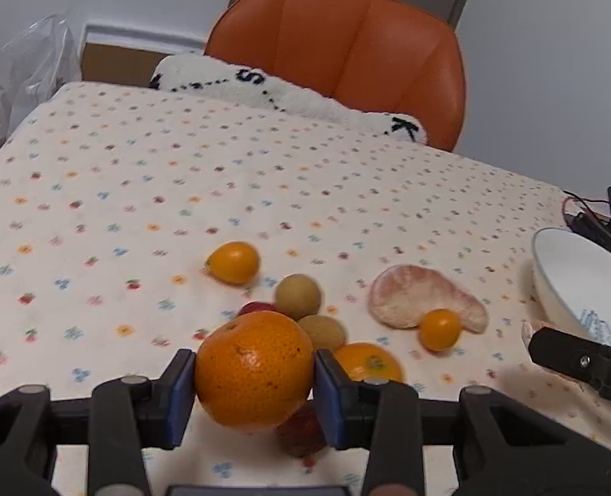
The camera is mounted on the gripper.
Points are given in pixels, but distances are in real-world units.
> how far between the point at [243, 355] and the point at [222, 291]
around 0.120 m
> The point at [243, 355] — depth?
around 0.132 m
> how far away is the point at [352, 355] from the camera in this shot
around 0.200 m
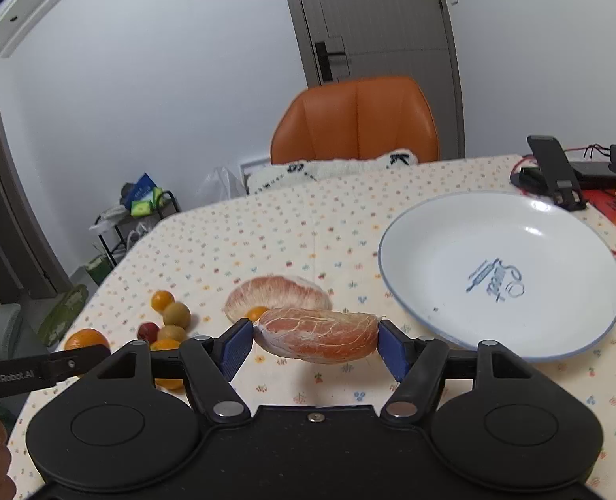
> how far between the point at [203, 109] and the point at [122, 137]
around 0.627 m
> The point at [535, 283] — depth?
around 0.186 m
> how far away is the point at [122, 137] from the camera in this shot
around 1.569 m
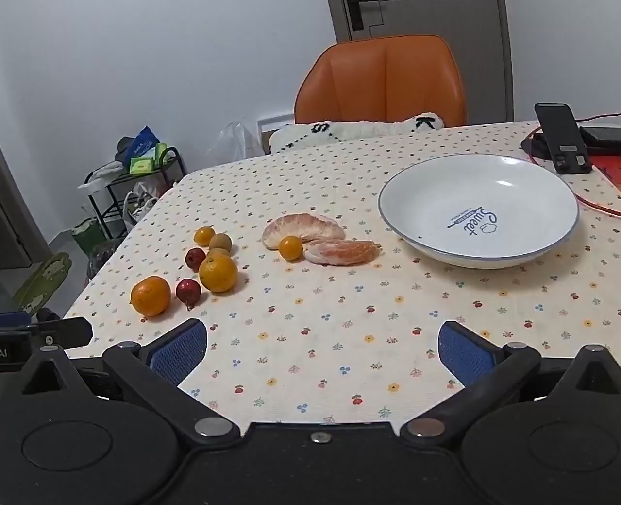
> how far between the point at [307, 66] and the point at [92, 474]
around 1.852 m
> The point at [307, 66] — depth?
around 1.630 m
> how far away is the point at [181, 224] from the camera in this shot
around 0.505 m
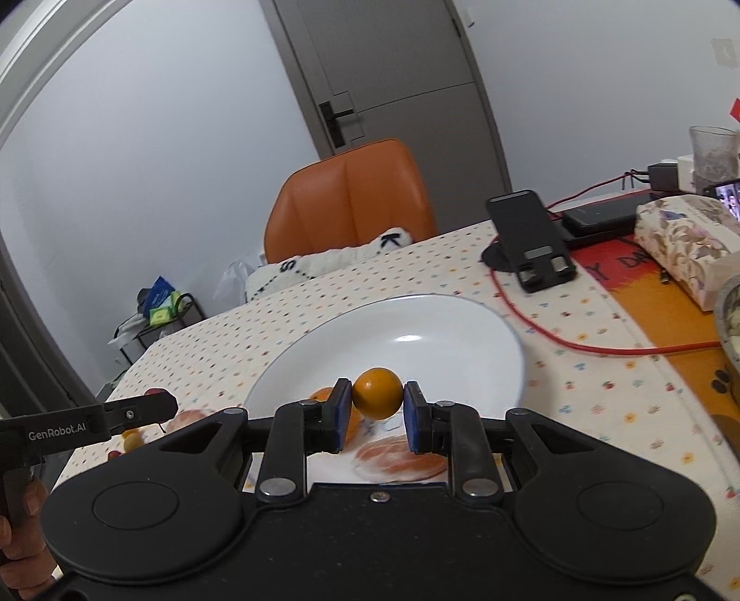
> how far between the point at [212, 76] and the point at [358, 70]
around 0.738 m
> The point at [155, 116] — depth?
around 1.338 m
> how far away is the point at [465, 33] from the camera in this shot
around 1.250 m
